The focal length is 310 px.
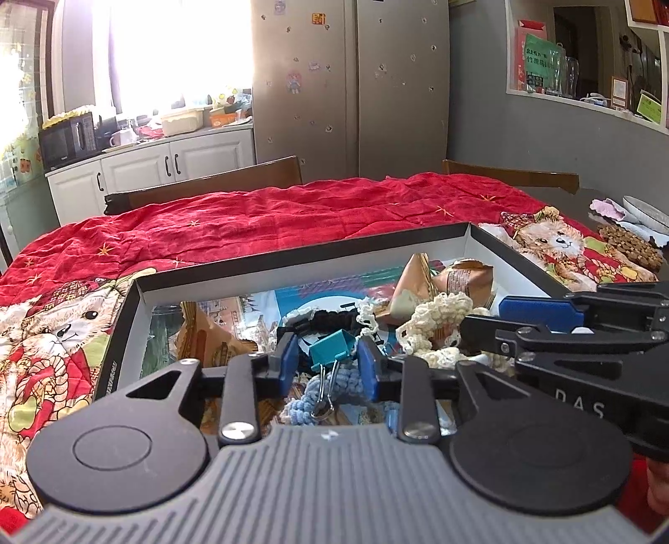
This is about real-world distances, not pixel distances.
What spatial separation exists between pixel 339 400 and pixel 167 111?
7.060ft

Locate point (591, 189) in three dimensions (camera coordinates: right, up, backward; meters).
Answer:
(0.789, 0.231, -0.674)

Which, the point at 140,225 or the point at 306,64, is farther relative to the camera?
the point at 306,64

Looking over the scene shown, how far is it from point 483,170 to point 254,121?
3.007 feet

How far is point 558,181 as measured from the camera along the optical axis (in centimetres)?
70.0

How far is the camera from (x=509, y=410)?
61 millimetres

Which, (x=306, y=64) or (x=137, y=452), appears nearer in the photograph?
(x=137, y=452)

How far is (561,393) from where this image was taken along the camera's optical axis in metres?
0.08

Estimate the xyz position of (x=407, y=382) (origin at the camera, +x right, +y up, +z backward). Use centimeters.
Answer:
(2.2, -3.3, -8.2)

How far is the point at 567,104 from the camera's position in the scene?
72.7 centimetres

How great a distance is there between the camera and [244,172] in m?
0.67

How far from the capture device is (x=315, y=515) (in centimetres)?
3.8

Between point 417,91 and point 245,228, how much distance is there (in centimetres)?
124.8

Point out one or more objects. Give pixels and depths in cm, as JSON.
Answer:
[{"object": "steel double-door refrigerator", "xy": [351, 92], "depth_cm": 118.3}]

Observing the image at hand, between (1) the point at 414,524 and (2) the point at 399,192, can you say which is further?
(2) the point at 399,192

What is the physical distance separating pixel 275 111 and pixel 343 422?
1264 mm

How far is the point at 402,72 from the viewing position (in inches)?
46.15

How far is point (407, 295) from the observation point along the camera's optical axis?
202mm
